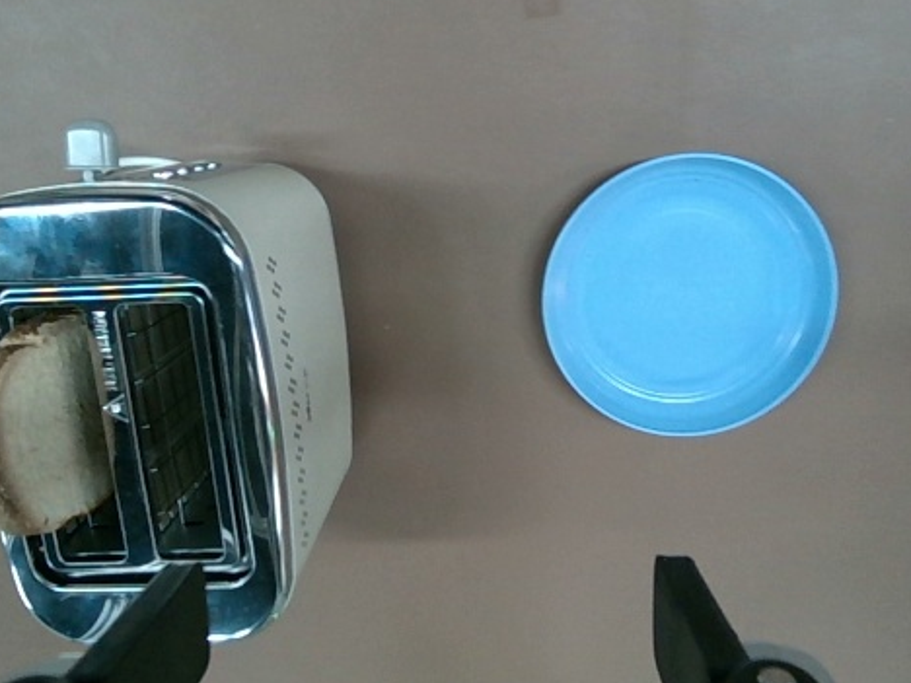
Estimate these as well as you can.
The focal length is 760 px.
Q: The toaster is where the bread slice has to end up. Which way does it move, left or right?
A: right
Q: robot gripper, avoid the toaster: which vertical image direction?
A: down
Q: To get to the toaster, what vertical direction in the photo does the bread slice need to move in?
A: up
Q: Would the gripper's fingertips be short of the toaster after a 35 centimeters push forward?
A: no
